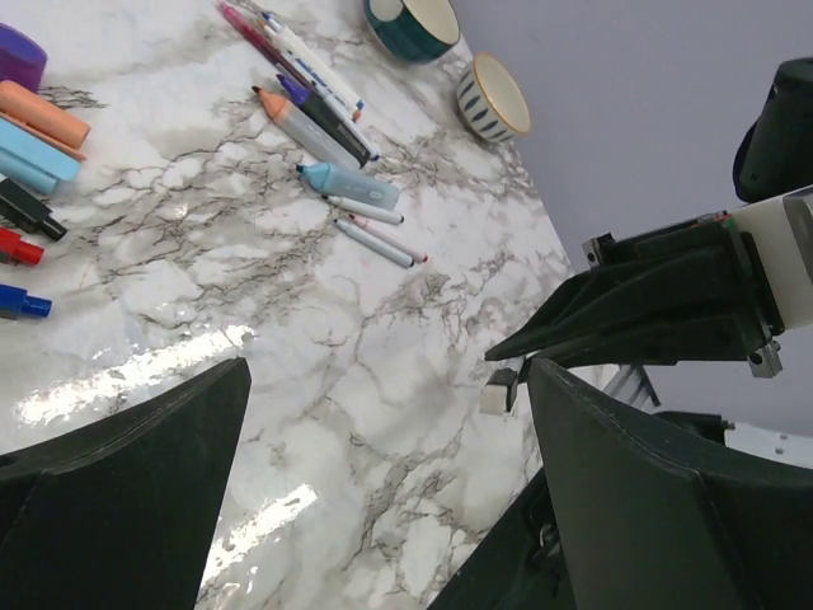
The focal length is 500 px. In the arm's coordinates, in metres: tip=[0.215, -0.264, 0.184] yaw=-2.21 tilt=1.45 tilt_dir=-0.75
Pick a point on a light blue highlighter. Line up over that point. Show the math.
Light blue highlighter: pixel (349, 184)
Spot straight below the gripper: (175, 467)
Error right in the image ≈ 0.078 m
Error up in the image ≈ 0.234 m
Image right, in the arm's axes = (cos(yaw), sin(yaw)) = (cos(-2.21), sin(-2.21)) = (-0.597, -0.803)
Image up, in the arm's axes = (-sin(yaw), cos(yaw)) = (0.803, -0.597)
Move = error right * image right + error up * image up = 0.078 * (-0.597, -0.803) + 0.234 * (0.803, -0.597) = (0.141, -0.202) m
Target = tip + move = (0.215, -0.264) + (0.141, -0.202) = (0.356, -0.466) m
Length of the move = sqrt(0.141^2 + (-0.202)^2) = 0.246 m
Lined up before moving (within 0.02 m)? 0.246 >= 0.02, so no
